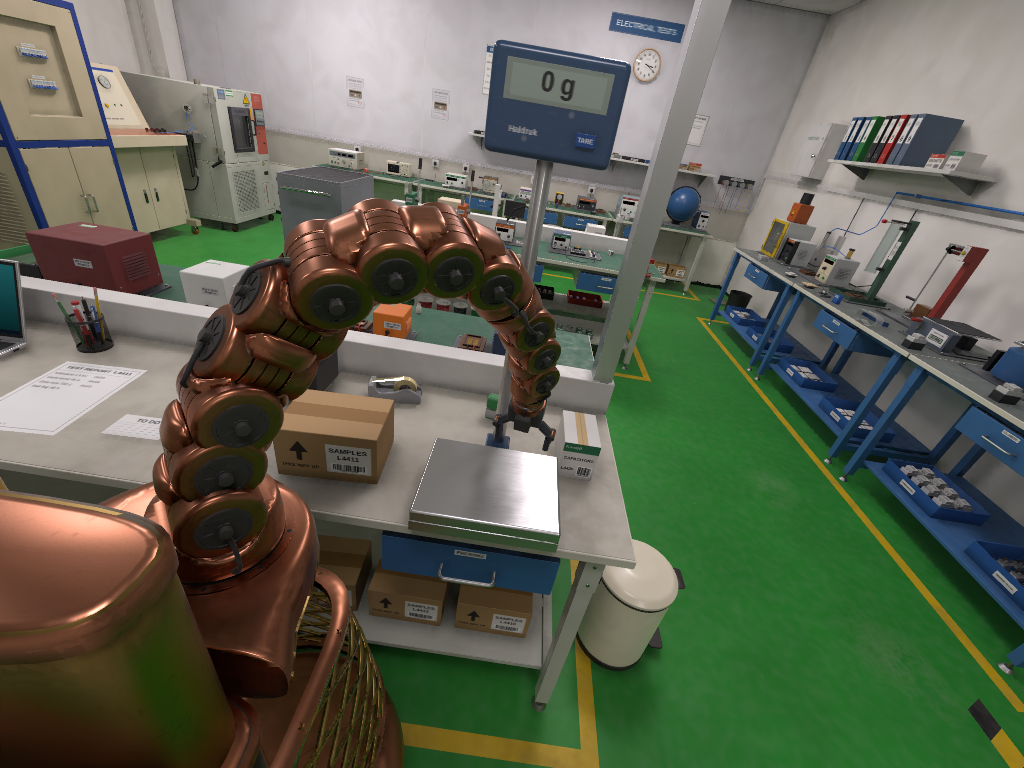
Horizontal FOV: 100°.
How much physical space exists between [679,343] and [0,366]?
412.2 centimetres

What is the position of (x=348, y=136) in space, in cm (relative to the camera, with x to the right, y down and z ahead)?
(-204.8, -310.0, 537.1)

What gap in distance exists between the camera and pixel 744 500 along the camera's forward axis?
2259 mm

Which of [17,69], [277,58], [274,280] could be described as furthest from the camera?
[277,58]

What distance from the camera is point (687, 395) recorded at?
10.380 feet

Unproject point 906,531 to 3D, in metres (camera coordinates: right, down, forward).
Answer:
(2.062, 0.771, 2.242)

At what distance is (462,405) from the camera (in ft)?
4.257

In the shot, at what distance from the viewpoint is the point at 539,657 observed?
1.267 m

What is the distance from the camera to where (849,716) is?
1.417 m

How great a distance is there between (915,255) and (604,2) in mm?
3970

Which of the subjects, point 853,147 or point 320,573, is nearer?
point 320,573

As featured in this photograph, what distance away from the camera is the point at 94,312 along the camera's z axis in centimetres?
121.1

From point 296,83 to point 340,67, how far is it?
1.938ft

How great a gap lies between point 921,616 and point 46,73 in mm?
5922

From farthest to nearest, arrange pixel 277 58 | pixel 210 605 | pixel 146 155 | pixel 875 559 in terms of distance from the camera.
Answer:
1. pixel 277 58
2. pixel 146 155
3. pixel 875 559
4. pixel 210 605

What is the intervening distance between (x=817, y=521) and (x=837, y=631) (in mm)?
657

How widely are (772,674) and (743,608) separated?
0.789 ft

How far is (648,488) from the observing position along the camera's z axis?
2227 mm

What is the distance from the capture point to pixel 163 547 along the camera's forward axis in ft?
1.106

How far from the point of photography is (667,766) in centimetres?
122.7

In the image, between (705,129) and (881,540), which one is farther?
(705,129)

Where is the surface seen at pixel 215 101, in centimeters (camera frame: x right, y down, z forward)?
(-292.5, -278.7, 423.0)
